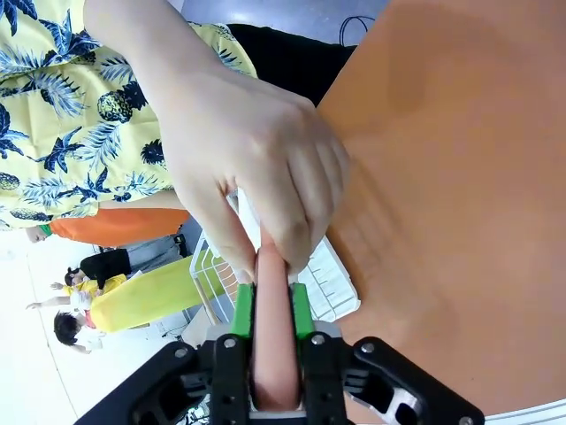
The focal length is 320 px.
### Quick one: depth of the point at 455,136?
Approximately 34.4 centimeters.

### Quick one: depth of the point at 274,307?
Approximately 12.7 centimeters.

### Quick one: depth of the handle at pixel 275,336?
Approximately 11.2 centimeters.

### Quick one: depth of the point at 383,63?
Approximately 39.5 centimeters.

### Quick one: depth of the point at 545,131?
Approximately 24.9 centimeters.

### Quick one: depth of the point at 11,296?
Approximately 331.9 centimeters.

